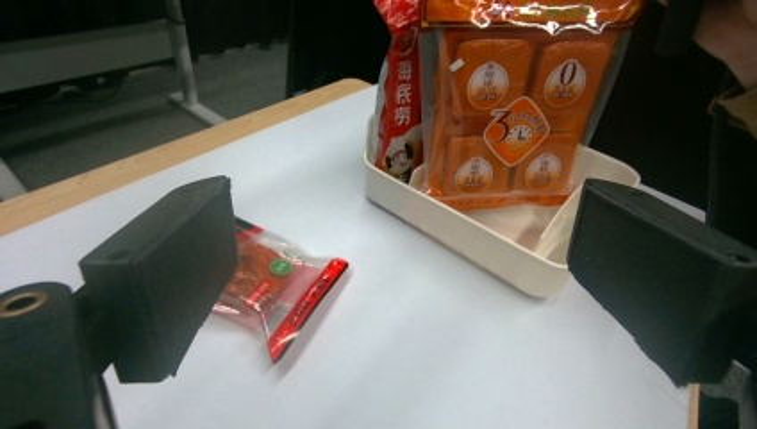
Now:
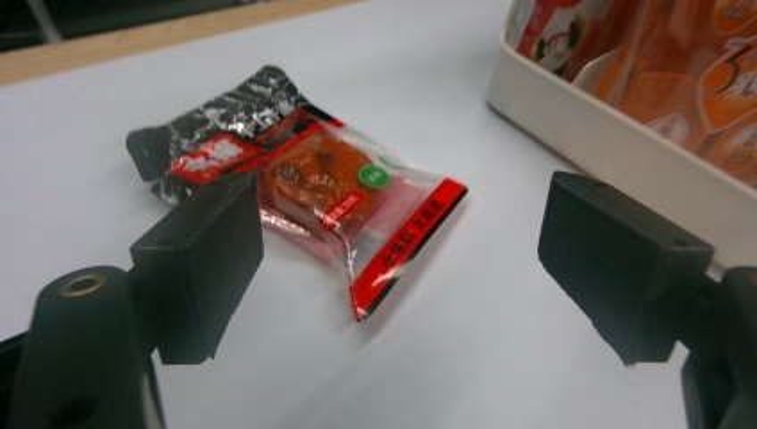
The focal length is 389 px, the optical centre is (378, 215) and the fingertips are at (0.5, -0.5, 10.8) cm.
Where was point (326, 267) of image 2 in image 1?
[252, 332]
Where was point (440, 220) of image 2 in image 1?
[327, 289]
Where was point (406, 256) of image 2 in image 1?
[303, 317]
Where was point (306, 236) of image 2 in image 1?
[237, 314]
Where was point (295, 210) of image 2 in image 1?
[228, 298]
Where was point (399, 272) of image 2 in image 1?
[298, 329]
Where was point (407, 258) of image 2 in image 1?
[304, 318]
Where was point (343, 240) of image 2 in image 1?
[260, 313]
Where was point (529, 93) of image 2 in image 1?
[388, 191]
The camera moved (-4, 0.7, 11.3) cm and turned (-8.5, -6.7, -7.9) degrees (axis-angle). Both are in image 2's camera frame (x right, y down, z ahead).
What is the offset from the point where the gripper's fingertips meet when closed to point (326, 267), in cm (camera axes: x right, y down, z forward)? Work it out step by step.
Match in image 1: (252, 332)
Lens distortion: small
Corrected for the turn = (252, 332) rotated by (8.5, 6.7, 7.9) degrees = (293, 255)
Shift in x = 293 - 326 = -33 px
Pixels from centre = 293 - 378 = -85 px
Depth = (focal length * move right - pixels from centre * move ahead) / shift = (389 * (-4) - (-85) * 11.3) / (-33) = (-1556 - (-960.5)) / (-33) = -595.5 / (-33) = 18.0 cm
Right of the camera = (x - centre x) * depth / focal length = (326 - 378) * 18.0 / 389 = -2.4 cm
Down from the camera = (y - centre y) * depth / focal length = (267 - 215) * 18.0 / 389 = 2.4 cm
From the fingertips = (right, down, depth) - fingertips = (-2.4, 2.4, 18.0) - (0.5, -0.5, 10.8) = (-2.9, 2.9, 7.2) cm
Between the fingers? no
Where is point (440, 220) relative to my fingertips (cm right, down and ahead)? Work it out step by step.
Match in image 1: (327, 289)
Lens distortion: small
Corrected for the turn = (327, 289) rotated by (8.5, 6.7, 7.9) degrees = (368, 226)
Shift in x = 368 - 440 = -72 px
Pixels from centre = 368 - 378 = -10 px
Depth = (focal length * move right - pixels from centre * move ahead) / shift = (389 * (-4) - (-10) * 11.3) / (-72) = (-1556 - (-113)) / (-72) = -1443 / (-72) = 20.0 cm
Right of the camera = (x - centre x) * depth / focal length = (440 - 378) * 20.0 / 389 = 3.2 cm
Down from the camera = (y - centre y) * depth / focal length = (220 - 215) * 20.0 / 389 = 0.3 cm
From the fingertips = (right, down, depth) - fingertips = (3.2, 0.3, 20.0) - (0.5, -0.5, 10.8) = (2.7, 0.8, 9.2) cm
Between the fingers? no
